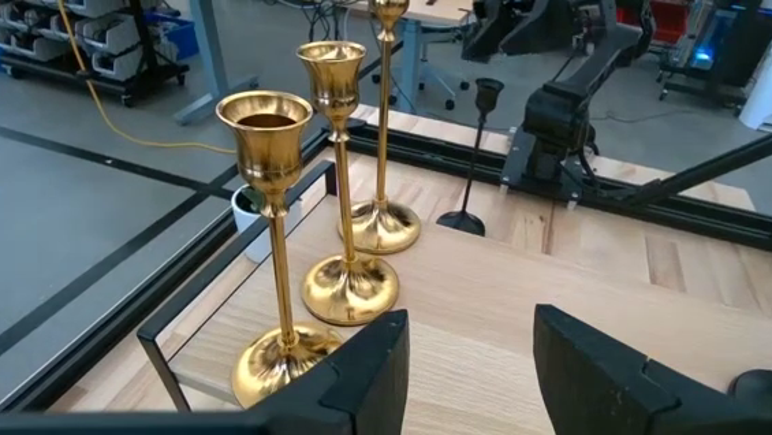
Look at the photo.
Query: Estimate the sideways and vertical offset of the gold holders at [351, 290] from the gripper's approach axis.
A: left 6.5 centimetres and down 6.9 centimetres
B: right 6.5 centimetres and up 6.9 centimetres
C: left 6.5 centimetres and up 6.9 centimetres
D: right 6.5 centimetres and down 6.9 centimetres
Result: A
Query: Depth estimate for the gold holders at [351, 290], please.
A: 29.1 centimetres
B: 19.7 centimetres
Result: A
